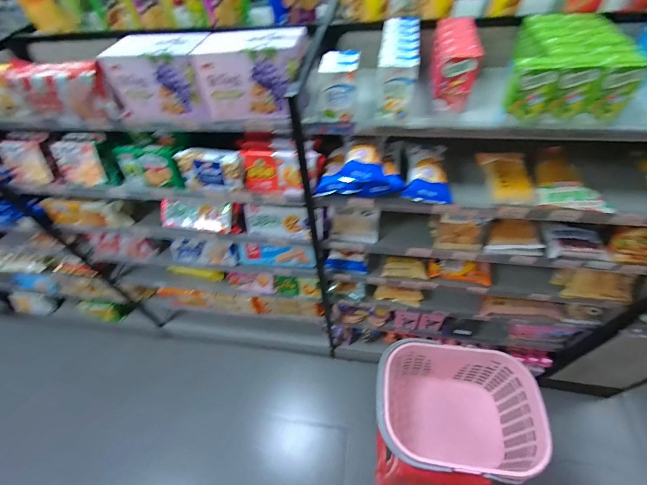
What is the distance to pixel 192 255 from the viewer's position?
1082 millimetres

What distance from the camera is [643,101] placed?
64.0 cm

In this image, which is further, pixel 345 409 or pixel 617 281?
pixel 345 409

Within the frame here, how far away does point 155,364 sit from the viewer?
6.065ft

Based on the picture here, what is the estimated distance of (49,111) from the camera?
2.453ft

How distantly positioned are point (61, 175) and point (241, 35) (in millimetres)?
623

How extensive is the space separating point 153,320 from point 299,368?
79.9 cm

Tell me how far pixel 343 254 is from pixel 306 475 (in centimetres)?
115.4

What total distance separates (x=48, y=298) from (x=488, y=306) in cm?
200.7

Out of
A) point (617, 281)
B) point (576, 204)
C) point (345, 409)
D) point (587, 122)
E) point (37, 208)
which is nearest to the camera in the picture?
point (587, 122)

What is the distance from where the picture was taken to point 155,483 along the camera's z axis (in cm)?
186.3

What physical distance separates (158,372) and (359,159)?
6.081 ft

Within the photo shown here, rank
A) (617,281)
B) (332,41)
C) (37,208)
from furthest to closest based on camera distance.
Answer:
(37,208) → (617,281) → (332,41)

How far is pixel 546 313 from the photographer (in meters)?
1.08

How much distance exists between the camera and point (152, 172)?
818mm

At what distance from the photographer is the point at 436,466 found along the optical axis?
2.468 feet

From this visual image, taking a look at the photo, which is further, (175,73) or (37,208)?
(37,208)

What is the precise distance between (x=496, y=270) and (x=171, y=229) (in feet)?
3.40

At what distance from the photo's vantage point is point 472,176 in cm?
81.2

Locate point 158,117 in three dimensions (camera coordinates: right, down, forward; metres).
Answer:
(-0.378, -0.287, 0.732)

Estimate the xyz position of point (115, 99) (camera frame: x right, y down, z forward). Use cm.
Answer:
(-45.8, -31.6, 70.2)

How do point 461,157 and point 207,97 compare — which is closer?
point 207,97

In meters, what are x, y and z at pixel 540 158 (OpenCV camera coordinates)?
(0.532, -0.206, 0.780)
